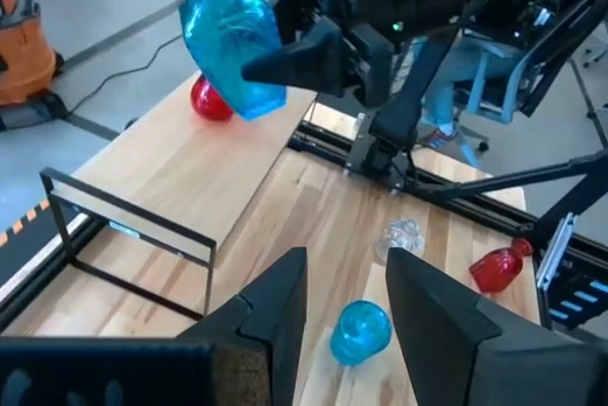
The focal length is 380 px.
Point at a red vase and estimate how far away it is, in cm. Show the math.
Position in the image: (495, 271)
Edges: (476, 282), (532, 251)
Apparent size = √((532 − 476)² + (282 − 251)²) = 64 px
Actual size ≈ 11.0 cm
Distance = focal length × actual size / apparent size = 380 × 11.0 / 64 = 65.3 cm
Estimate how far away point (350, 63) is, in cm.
28.7
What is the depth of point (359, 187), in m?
0.775
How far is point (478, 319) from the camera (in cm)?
6.6
